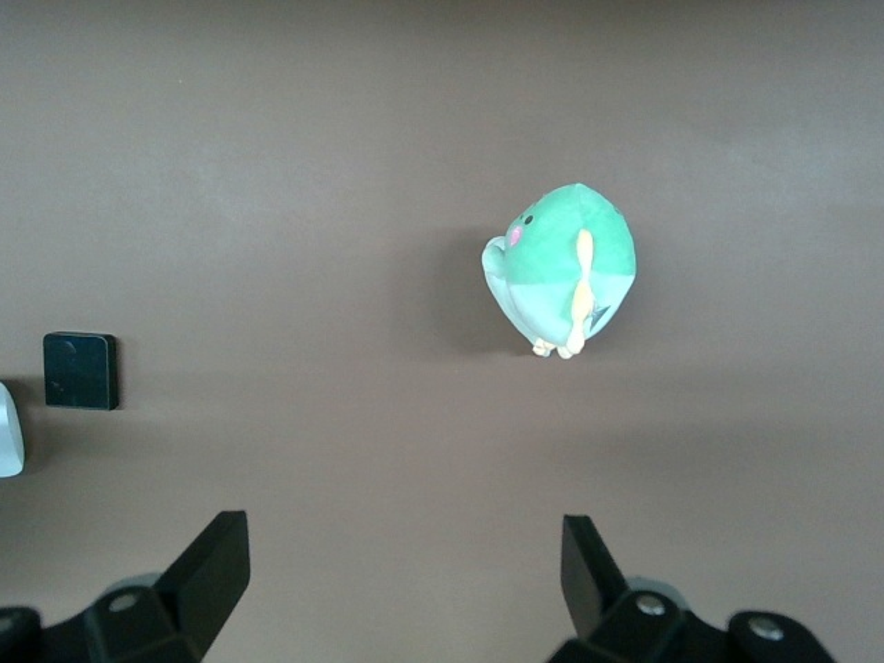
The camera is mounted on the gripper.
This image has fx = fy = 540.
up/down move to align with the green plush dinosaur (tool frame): Up: 77 mm
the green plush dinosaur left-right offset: Right: 99 mm
